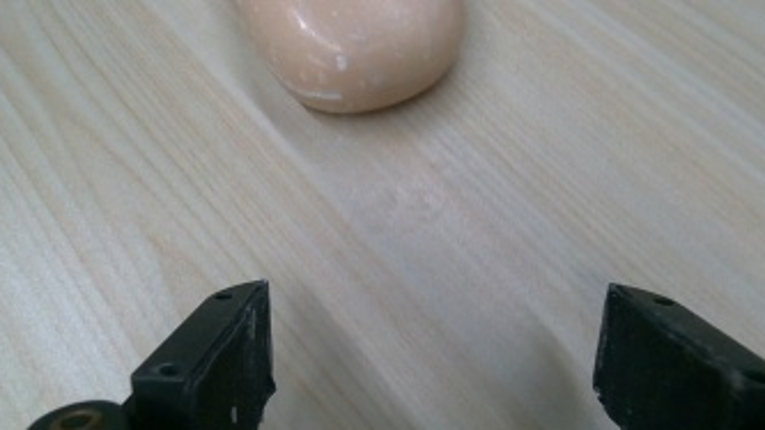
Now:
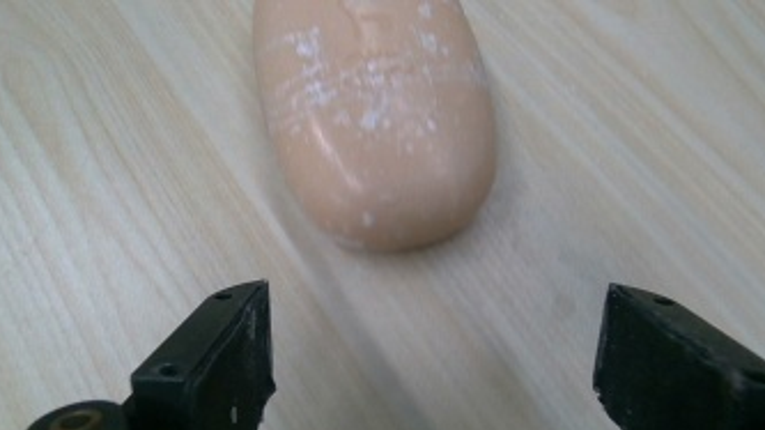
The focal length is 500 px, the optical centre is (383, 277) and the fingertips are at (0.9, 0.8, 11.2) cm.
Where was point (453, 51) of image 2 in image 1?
out of view
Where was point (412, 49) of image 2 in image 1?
out of view
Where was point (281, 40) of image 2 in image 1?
out of view
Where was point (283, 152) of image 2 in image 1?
[251, 16]
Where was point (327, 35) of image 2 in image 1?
out of view
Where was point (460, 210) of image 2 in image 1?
[434, 48]
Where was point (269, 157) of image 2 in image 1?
[242, 45]
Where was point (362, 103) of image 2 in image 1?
out of view
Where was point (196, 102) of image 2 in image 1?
[165, 8]
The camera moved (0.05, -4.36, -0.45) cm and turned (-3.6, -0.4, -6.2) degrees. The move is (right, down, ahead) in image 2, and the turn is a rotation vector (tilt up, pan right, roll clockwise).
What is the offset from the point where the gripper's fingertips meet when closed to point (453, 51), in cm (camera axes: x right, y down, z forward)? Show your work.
Match in image 1: out of view, so can't triangulate
Estimated depth: about 12.0 cm
Right of the camera = (x - centre x) * depth / focal length = (453 - 383) * 12.0 / 500 = 1.7 cm
Down from the camera = (y - centre y) * depth / focal length = (51 - 277) * 12.0 / 500 = -5.4 cm
Offset = (right, down, depth) - fingertips = (1.7, -5.4, 12.0) - (0.9, 0.8, 11.2) = (0.8, -6.2, 0.8) cm
Is that point where the fingertips would close? no
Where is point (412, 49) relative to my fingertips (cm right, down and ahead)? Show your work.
Match in image 1: out of view, so can't triangulate
Estimated depth: about 11.8 cm
Right of the camera = (x - centre x) * depth / focal length = (412 - 383) * 11.8 / 500 = 0.7 cm
Down from the camera = (y - centre y) * depth / focal length = (49 - 277) * 11.8 / 500 = -5.4 cm
Offset = (right, down, depth) - fingertips = (0.7, -5.4, 11.8) - (0.9, 0.8, 11.2) = (-0.2, -6.2, 0.6) cm
Is that point where the fingertips would close? no
